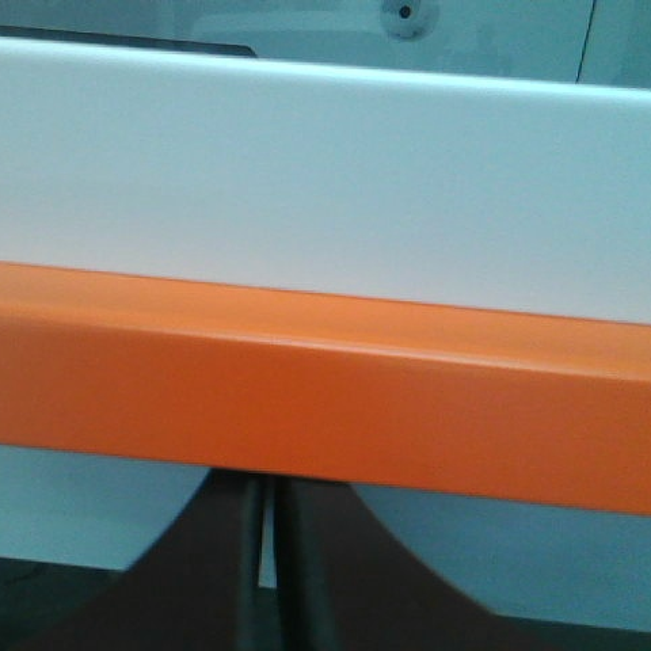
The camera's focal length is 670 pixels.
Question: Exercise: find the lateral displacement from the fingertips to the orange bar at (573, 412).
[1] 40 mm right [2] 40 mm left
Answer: [1] 40 mm right

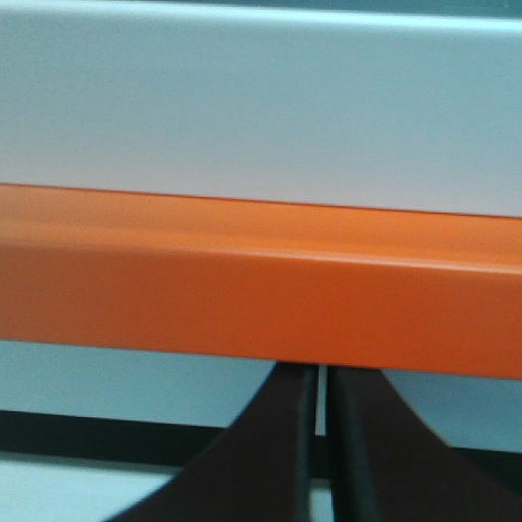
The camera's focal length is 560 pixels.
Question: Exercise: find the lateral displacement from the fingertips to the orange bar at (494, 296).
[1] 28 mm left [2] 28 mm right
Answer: [2] 28 mm right

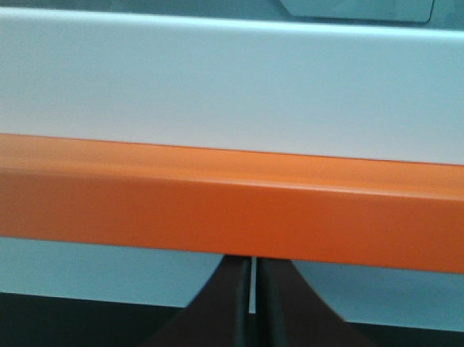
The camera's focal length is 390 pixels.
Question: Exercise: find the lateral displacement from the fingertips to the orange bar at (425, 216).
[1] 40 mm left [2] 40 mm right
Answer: [2] 40 mm right

